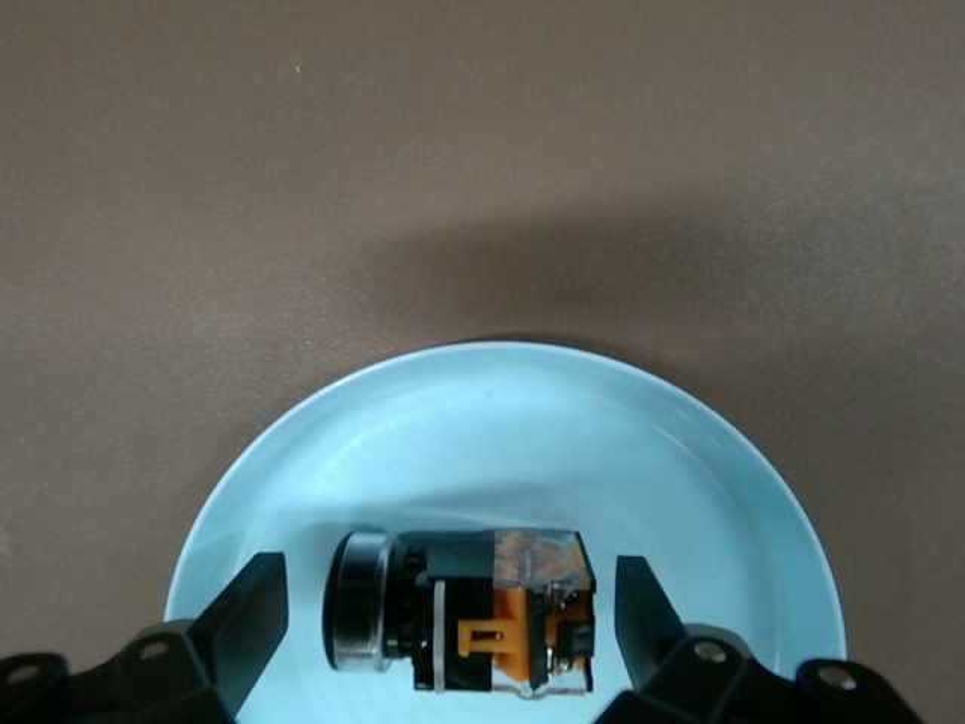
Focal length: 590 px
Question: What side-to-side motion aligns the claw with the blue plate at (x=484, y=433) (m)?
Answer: 0.010 m to the right.

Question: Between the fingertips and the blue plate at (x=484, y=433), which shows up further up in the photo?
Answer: The blue plate at (x=484, y=433).

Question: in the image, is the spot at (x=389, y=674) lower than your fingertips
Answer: Yes.

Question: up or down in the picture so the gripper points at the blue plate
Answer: Up.

